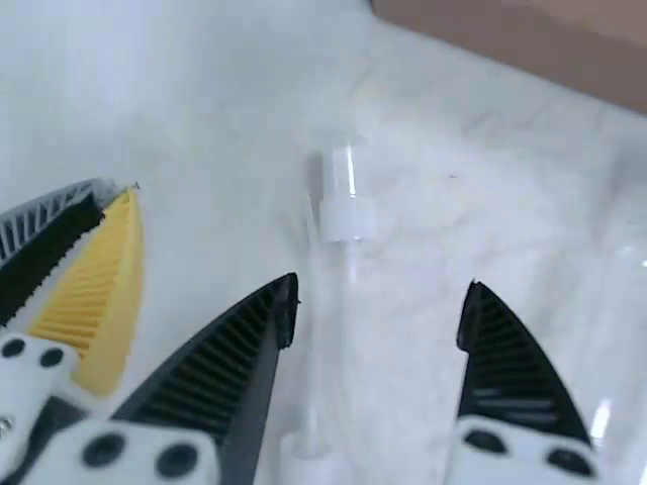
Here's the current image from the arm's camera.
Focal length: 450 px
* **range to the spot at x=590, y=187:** 6.8in
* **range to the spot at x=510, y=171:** 7.1in
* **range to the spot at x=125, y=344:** 5.3in
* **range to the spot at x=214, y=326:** 4.3in
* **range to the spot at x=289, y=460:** 7.9in
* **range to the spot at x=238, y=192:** 8.1in
